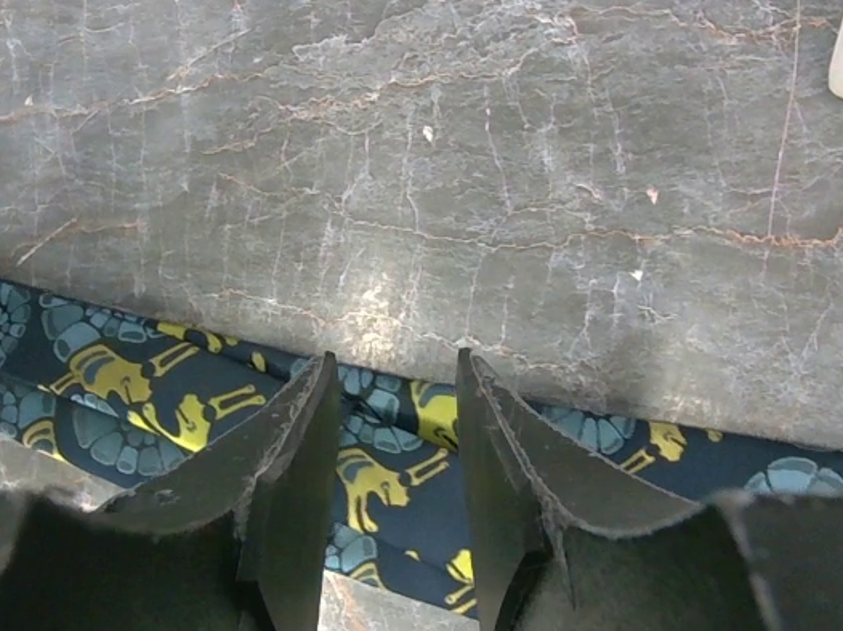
In the direction the gripper is pointing, how far off is the fabric located at <103, 385>?
1: 4.3 cm
2: 2.7 cm
Answer: 1
Tell me whether the fabric located at <103, 385> is left or right of the end effector.
1: right
2: left
Answer: 2
